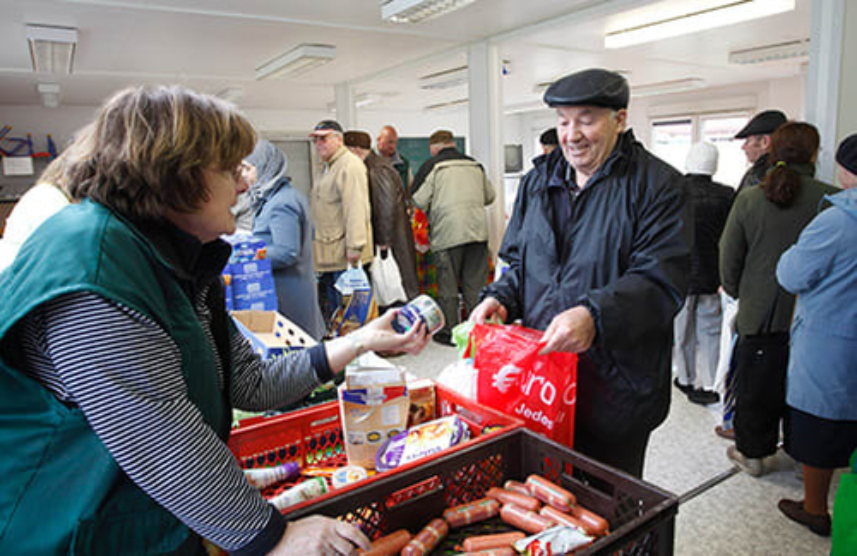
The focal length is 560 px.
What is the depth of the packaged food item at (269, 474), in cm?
130.7
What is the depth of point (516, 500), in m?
1.158
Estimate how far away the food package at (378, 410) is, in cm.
140.1
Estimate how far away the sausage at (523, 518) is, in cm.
110.6
